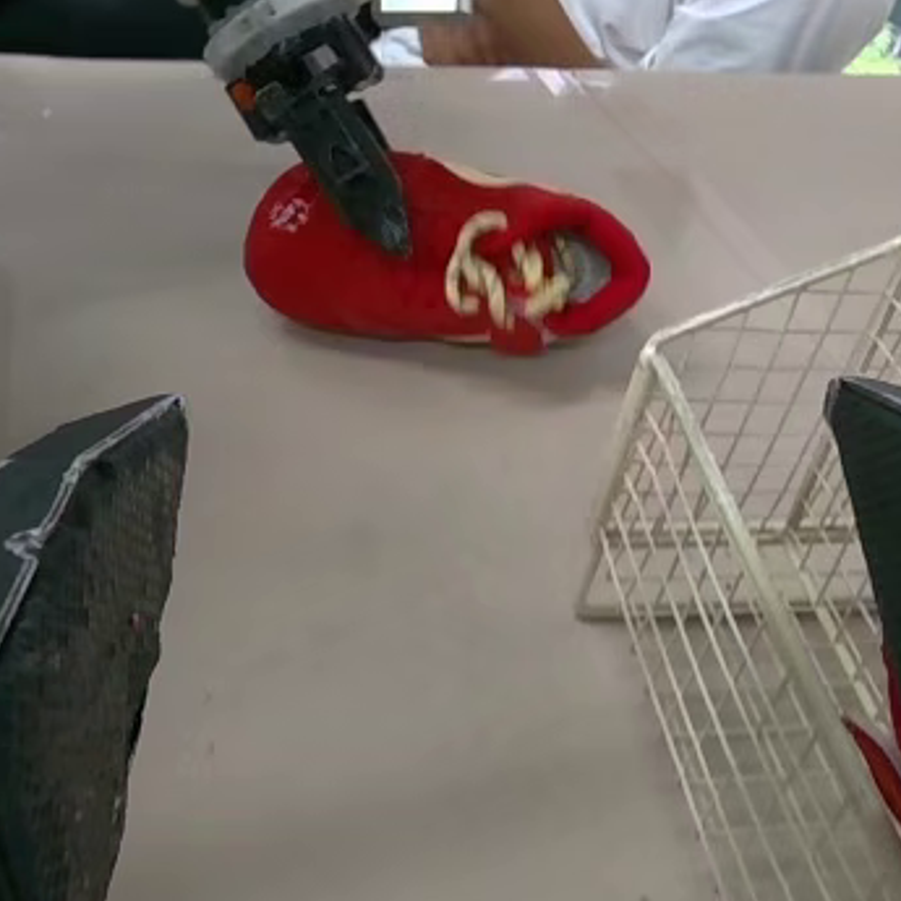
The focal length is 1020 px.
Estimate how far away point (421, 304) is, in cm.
40.2
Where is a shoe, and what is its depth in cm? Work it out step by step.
Location: (518, 267)
Edges: (250, 229), (649, 274)
Size in the image = √((649 - 250)² + (274 - 229)²) = 402 px
Actual size ≈ 16.2 cm
Depth = focal length × actual size / size in the image = 1020 × 16.2 / 402 = 41.1 cm
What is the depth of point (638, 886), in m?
0.26
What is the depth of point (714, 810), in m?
0.28
